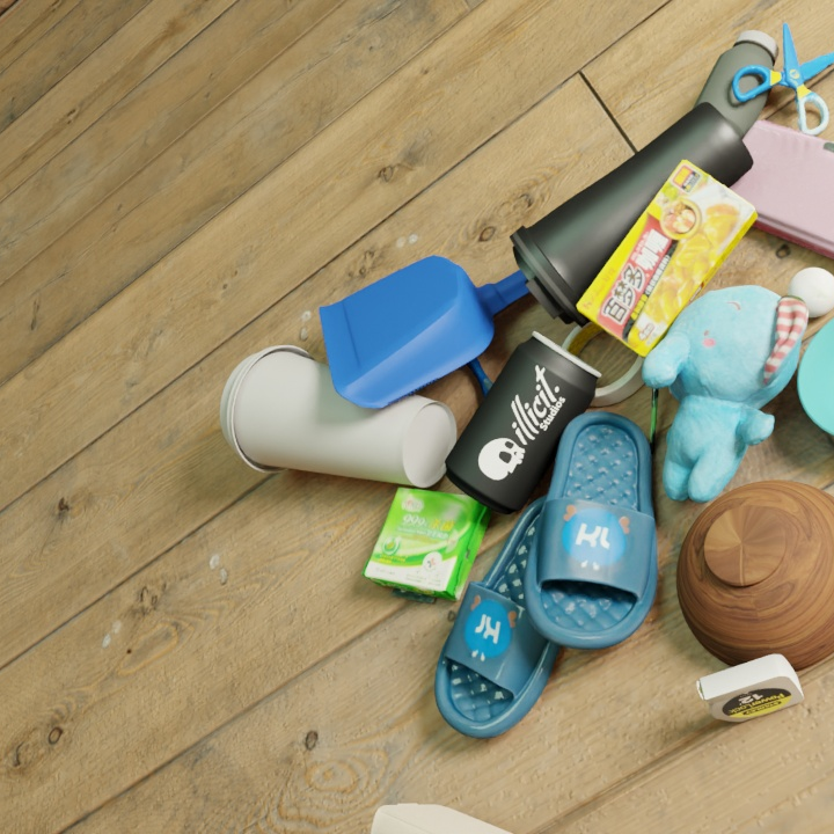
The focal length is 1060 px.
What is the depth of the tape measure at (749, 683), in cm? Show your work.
Edges: (706, 704), (797, 674)
Actual size ≈ 6.5 cm
Size in the image = √((797 - 706)² + (704 - 674)²) = 96 px
Depth = focal length × actual size / size in the image = 1060 × 6.5 / 96 = 71.8 cm
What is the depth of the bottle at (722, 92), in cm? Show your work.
Edges: (767, 34), (722, 116)
Actual size ≈ 8.9 cm
Size in the image = √((767 - 722)² + (116 - 34)²) = 94 px
Depth = focal length × actual size / size in the image = 1060 × 8.9 / 94 = 100.4 cm
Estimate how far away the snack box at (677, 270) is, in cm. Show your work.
Edges: (723, 184), (611, 335)
Actual size ≈ 15.6 cm
Size in the image = √((723 - 611)² + (335 - 184)²) = 188 px
Depth = focal length × actual size / size in the image = 1060 × 15.6 / 188 = 88.0 cm
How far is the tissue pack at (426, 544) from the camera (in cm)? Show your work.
Edges: (449, 492), (405, 597)
Actual size ≈ 10.3 cm
Size in the image = √((449 - 405)² + (597 - 492)²) = 114 px
Depth = focal length × actual size / size in the image = 1060 × 10.3 / 114 = 95.8 cm
